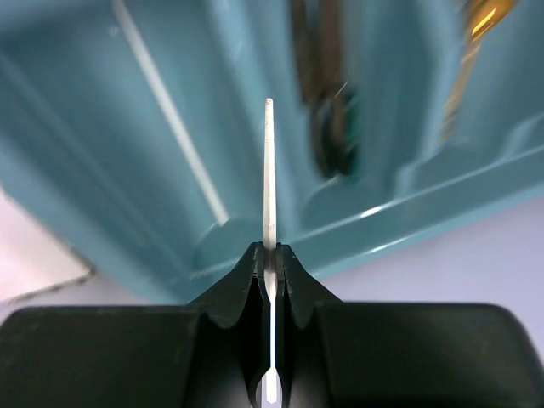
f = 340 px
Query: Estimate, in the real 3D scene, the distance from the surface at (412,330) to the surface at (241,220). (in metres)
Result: 0.323
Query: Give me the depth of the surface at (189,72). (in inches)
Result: 9.0
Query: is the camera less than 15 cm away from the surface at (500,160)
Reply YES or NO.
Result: NO
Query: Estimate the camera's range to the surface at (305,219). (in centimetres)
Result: 33.6
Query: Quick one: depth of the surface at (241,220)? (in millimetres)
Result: 352
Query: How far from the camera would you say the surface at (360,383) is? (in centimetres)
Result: 3.2
